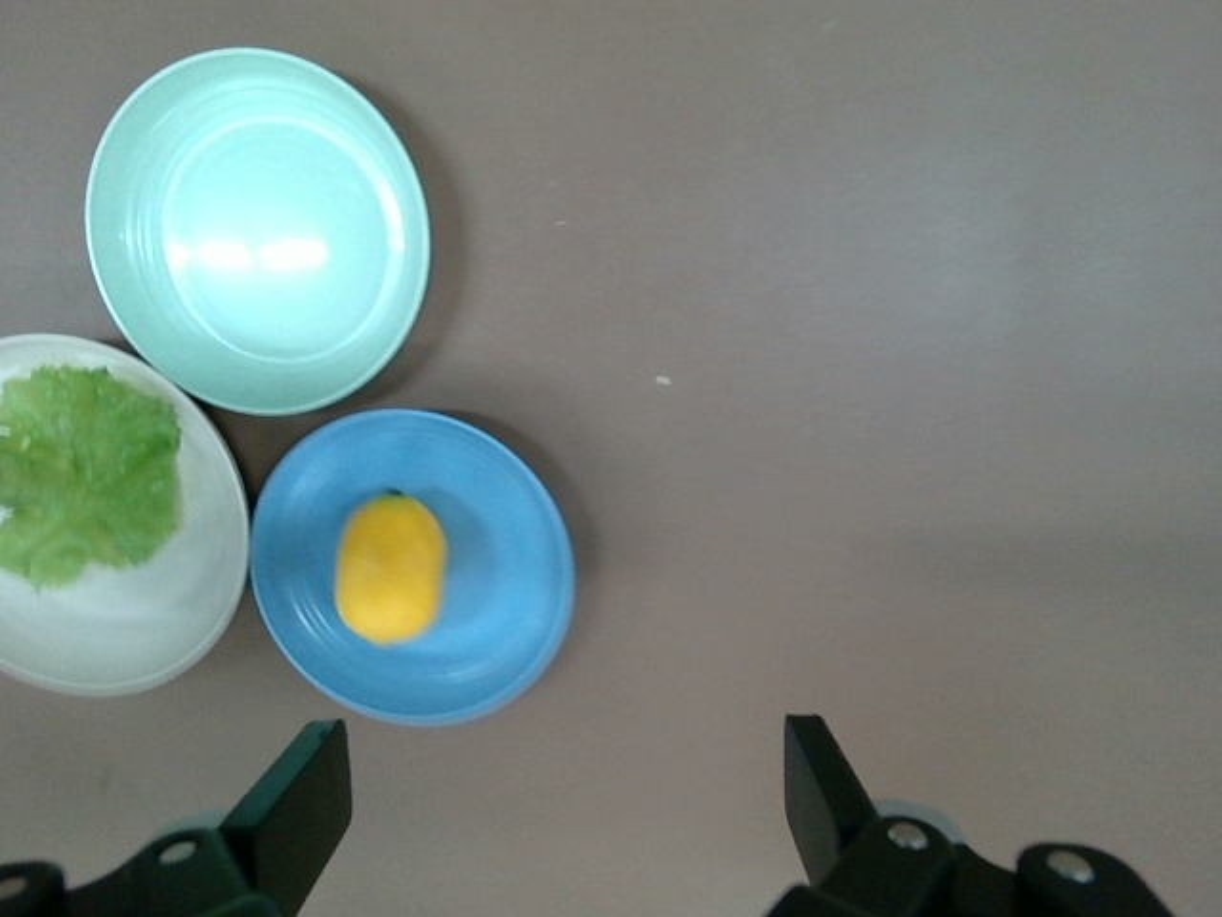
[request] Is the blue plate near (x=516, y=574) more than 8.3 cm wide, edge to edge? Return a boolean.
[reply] True
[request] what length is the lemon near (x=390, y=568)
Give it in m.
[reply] close to 0.085 m
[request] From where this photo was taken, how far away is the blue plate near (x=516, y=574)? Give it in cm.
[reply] It's 45.3 cm away.
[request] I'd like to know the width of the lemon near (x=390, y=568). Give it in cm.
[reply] Just about 5.9 cm.
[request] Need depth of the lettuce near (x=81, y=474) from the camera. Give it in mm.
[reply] Looks like 419 mm.
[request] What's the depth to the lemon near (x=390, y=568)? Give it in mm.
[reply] Estimated at 406 mm.
